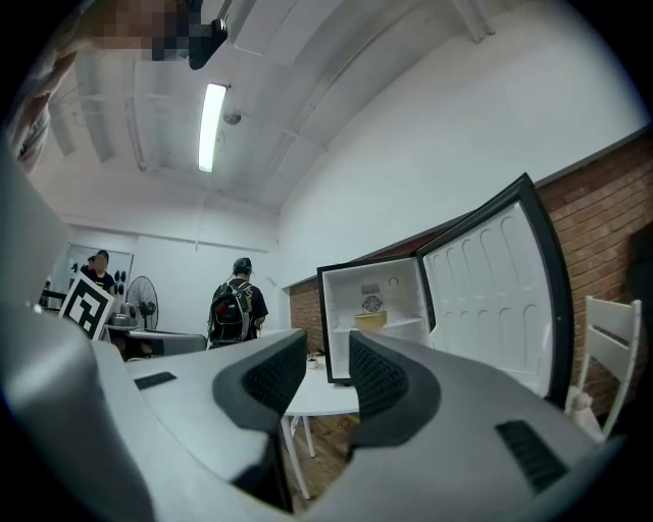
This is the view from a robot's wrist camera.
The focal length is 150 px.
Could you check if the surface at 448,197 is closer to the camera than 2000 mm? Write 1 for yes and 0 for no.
1
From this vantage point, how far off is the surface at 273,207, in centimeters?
301 cm
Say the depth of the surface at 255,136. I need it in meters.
1.58 m
